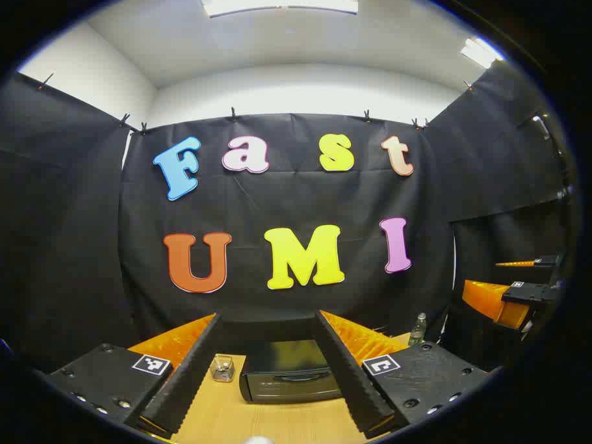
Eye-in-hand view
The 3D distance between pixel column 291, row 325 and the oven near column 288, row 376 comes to 15.7 in.
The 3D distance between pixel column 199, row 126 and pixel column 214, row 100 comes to 23.3 in.
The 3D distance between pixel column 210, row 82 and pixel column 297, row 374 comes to 80.3 in.
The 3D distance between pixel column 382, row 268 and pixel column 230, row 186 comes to 30.8 in.
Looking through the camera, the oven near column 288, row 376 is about 13.8 in away.
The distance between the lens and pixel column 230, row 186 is 33.1 in.
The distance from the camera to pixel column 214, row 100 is 47.7 in.
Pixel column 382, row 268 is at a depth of 33.6 in.
